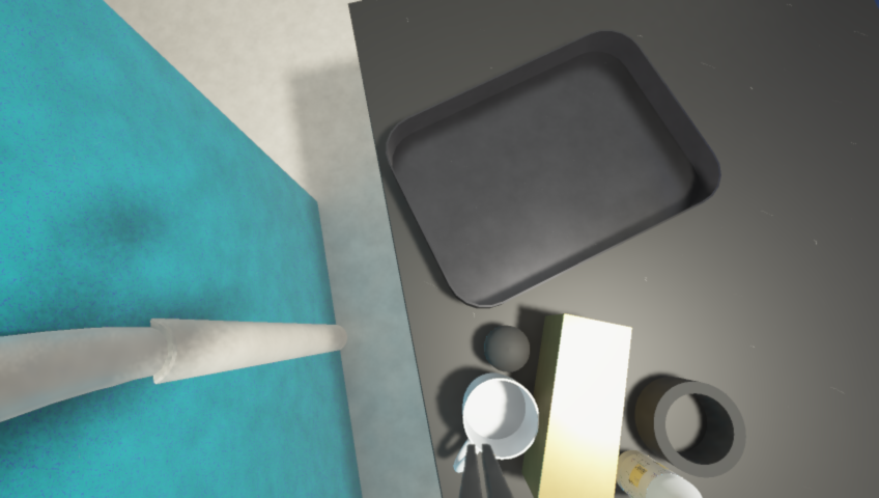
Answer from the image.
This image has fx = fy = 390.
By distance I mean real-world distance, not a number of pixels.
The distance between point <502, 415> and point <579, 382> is 12.6 cm.
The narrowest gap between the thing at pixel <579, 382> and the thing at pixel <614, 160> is 3.9 cm.
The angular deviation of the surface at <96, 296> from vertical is 0°.
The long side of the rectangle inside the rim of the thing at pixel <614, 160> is 38.5 cm.
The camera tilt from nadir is 12°.
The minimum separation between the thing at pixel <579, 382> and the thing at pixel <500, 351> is 1.9 cm.
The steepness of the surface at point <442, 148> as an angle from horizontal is 0°.
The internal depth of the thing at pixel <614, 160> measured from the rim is 4.2 cm.
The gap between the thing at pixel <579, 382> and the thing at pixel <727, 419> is 5.3 cm.
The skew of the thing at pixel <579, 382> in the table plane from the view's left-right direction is 78°.
